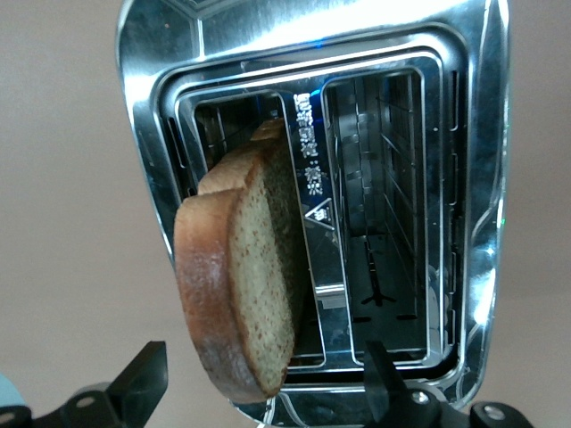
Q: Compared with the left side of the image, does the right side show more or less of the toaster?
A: more
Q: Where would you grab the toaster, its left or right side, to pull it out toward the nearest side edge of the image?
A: right
